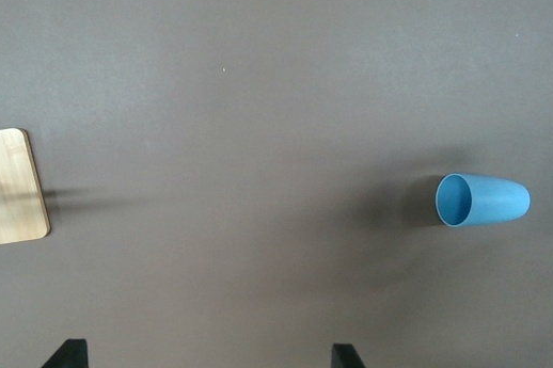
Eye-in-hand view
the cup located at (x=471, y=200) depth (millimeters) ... 589
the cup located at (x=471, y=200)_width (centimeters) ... 7.1
